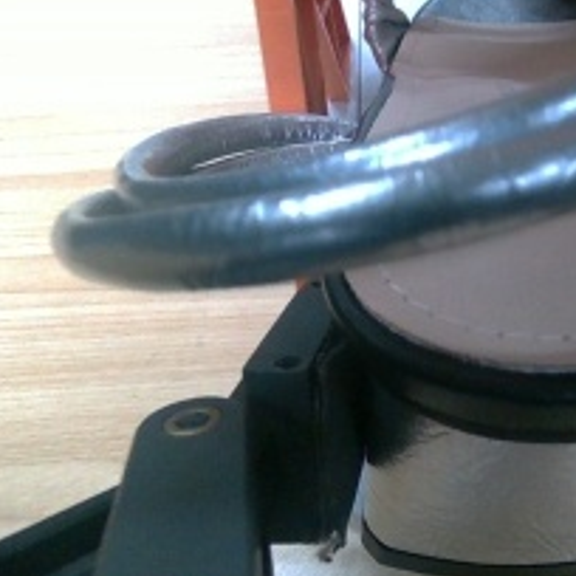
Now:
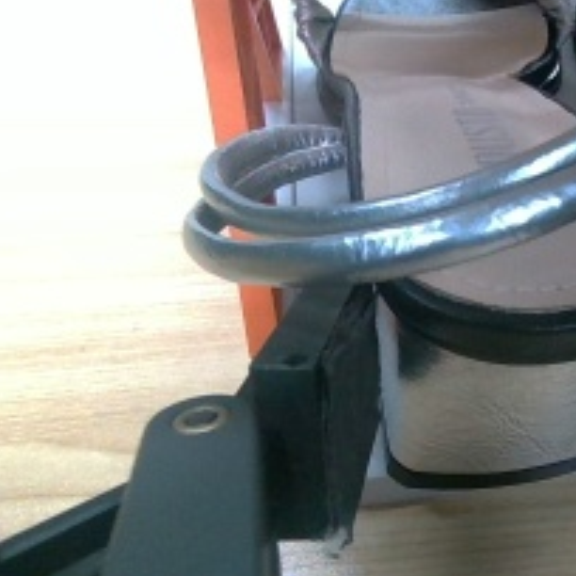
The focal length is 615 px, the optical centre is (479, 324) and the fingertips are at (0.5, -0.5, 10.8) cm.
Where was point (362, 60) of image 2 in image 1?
[428, 61]
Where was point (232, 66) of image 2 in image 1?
[296, 77]
